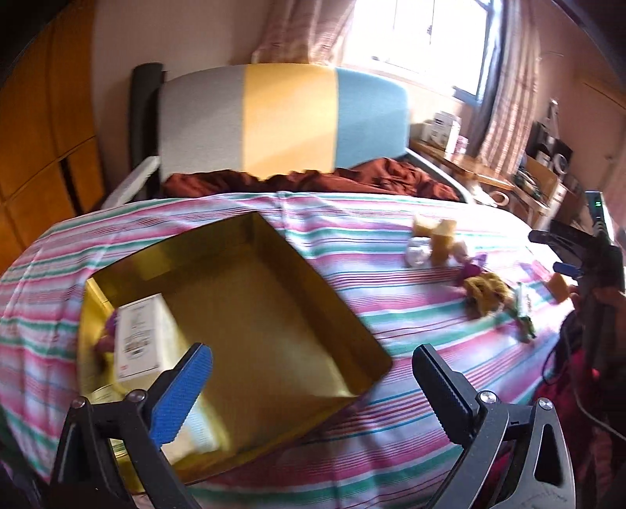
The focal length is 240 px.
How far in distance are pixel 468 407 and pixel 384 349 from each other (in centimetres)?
13.6

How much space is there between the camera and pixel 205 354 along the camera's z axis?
0.340 ft

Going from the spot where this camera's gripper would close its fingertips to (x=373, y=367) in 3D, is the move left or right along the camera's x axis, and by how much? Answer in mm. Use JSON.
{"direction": "right", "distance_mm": 60}

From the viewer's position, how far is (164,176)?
83.8 cm

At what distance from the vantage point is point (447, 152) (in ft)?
3.646

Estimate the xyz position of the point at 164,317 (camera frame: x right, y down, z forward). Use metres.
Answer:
(-0.157, 0.047, 0.219)

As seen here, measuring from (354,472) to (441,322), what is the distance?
21.6 centimetres

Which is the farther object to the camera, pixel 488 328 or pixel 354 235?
pixel 354 235

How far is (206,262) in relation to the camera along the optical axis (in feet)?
1.073

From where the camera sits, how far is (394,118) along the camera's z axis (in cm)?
89.9

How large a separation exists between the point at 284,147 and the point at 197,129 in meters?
0.378

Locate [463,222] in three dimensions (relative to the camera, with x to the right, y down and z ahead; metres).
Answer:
(0.392, -0.131, 0.518)

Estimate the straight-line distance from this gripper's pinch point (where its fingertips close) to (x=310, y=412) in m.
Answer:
0.117

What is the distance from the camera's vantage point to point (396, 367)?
23.3 cm

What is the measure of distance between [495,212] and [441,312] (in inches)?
24.22

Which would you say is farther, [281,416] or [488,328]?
[488,328]

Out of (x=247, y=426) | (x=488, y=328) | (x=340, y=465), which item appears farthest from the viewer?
(x=488, y=328)

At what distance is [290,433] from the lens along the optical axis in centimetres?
18.1

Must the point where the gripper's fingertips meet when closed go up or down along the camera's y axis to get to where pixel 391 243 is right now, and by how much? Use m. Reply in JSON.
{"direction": "up", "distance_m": 0.087}

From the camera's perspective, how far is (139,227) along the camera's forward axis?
38.5 cm

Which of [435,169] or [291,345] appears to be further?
[435,169]

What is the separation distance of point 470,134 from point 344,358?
1898mm

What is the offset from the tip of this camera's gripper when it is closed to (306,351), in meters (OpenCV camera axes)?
(-0.005, 0.047, 0.116)

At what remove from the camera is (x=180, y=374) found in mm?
79

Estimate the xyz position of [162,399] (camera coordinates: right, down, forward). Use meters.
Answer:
(-0.051, 0.043, 0.063)

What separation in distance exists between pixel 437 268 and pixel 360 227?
156mm

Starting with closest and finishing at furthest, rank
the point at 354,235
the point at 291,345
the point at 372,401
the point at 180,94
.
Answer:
1. the point at 372,401
2. the point at 291,345
3. the point at 354,235
4. the point at 180,94
